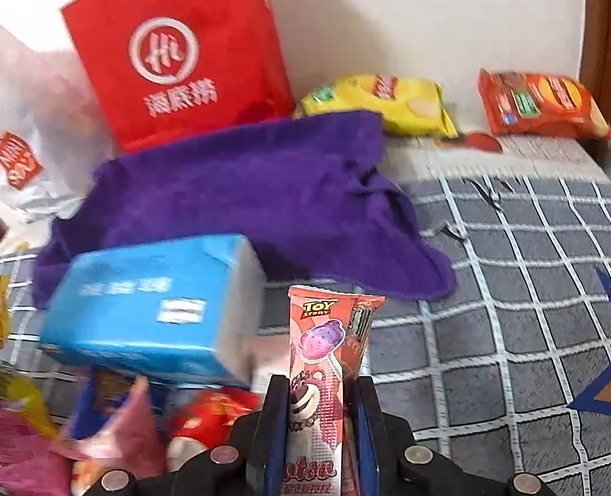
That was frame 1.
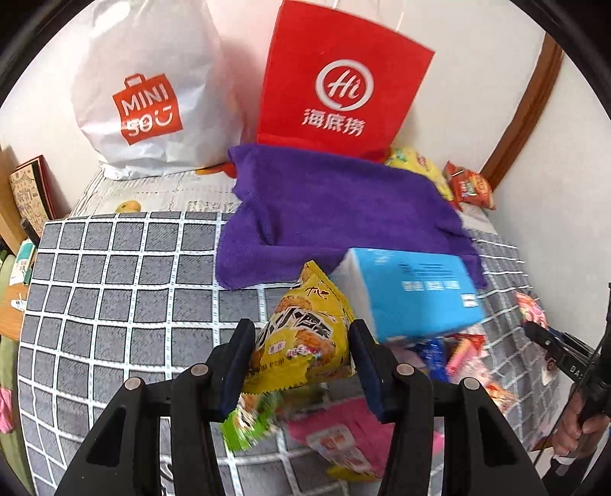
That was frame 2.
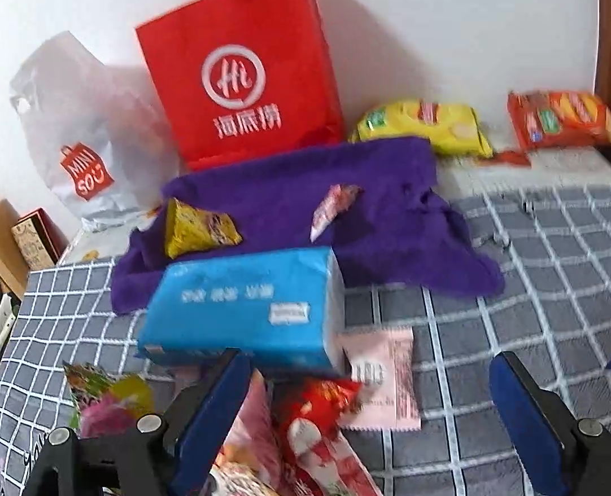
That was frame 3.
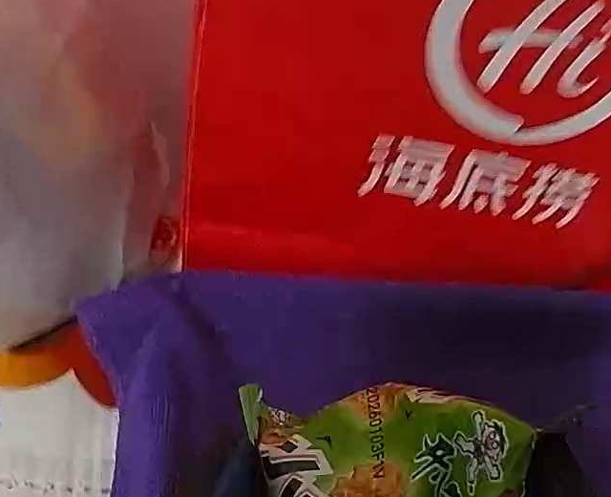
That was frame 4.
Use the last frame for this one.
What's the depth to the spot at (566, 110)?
It's 19.4 centimeters away.
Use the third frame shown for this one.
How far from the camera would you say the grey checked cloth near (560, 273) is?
Around 24.3 centimeters.
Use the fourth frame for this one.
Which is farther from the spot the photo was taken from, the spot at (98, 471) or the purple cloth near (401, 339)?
Looks like the purple cloth near (401, 339).
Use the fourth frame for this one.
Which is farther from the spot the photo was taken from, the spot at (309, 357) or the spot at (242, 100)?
It's the spot at (309, 357).
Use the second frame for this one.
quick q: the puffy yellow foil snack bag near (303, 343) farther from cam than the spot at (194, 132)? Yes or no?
No
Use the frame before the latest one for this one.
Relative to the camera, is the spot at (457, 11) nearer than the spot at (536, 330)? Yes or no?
No
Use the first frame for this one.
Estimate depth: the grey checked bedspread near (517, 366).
Approximately 17.8 centimeters.
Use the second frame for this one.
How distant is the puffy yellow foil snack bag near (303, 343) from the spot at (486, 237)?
It comes to 52.2 centimeters.
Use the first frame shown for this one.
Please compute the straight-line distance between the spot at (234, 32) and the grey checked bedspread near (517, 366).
Around 39.1 centimeters, point to point.
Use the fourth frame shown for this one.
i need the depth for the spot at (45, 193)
The spot at (45, 193) sits about 18.7 centimeters away.
